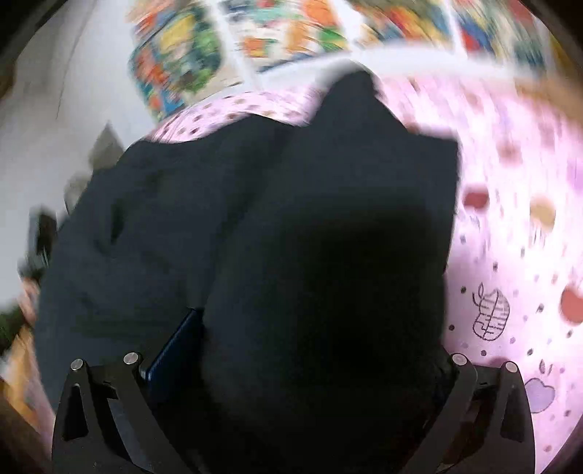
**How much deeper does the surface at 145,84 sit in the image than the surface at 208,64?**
about 4 inches

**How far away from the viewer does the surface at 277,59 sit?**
about 17 inches

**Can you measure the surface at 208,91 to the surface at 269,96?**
about 15 inches

